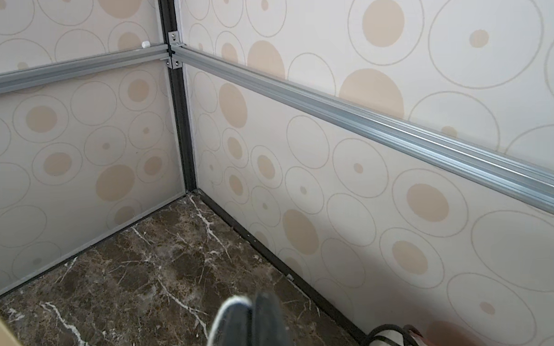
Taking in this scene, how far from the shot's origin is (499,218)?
41.7cm

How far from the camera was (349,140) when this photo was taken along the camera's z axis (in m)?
0.527

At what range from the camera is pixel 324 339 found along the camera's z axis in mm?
650

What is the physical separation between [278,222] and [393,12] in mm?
514

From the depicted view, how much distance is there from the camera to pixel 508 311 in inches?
18.23

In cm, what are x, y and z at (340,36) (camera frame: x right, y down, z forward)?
(9.5, -19.3, 45.3)

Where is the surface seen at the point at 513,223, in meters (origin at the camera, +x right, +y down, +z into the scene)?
(0.287, 0.054, 0.409)

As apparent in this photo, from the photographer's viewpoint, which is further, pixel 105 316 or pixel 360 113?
pixel 105 316

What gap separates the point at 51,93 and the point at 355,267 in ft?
2.392

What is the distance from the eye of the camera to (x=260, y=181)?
2.496ft

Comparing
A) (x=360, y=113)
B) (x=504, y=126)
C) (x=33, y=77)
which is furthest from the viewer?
(x=33, y=77)

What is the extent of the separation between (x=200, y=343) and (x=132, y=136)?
1.650 feet

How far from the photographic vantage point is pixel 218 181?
920mm

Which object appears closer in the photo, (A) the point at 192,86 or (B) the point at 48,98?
(B) the point at 48,98

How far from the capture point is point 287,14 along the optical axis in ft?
1.644

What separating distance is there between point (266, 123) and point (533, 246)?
0.453 meters

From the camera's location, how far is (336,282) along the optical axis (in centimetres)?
70.9
